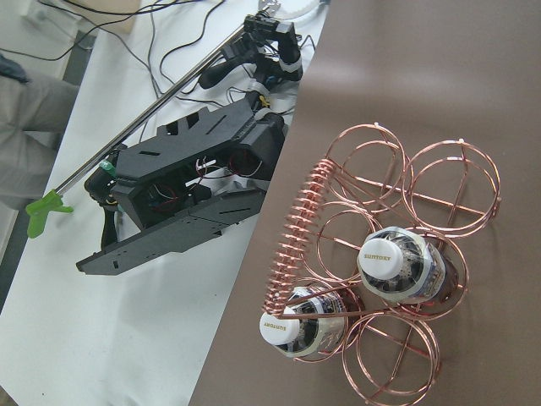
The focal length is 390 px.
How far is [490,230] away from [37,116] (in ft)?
4.068

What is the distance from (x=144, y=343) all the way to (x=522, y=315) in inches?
25.44

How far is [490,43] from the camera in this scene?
48.7cm

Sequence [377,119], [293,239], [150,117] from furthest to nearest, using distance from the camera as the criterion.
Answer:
[150,117] → [377,119] → [293,239]

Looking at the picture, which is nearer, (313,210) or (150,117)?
(313,210)

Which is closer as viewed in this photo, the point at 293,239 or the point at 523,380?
the point at 293,239

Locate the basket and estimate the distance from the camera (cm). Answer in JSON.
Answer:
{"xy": [297, 231], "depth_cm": 27.9}

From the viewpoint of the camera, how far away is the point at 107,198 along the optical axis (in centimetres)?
78.9

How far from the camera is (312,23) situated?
725 mm

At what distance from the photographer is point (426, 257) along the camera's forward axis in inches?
12.81

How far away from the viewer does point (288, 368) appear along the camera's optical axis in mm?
531

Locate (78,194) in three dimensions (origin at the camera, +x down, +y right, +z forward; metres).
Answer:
(-0.027, -0.466, 0.950)

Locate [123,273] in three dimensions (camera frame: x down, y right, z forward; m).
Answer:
(0.145, -0.313, 0.837)

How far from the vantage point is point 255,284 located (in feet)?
1.887

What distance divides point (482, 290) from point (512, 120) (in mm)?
202

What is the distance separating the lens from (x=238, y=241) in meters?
0.720

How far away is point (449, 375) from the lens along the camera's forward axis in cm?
44.6

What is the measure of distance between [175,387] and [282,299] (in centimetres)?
54.2
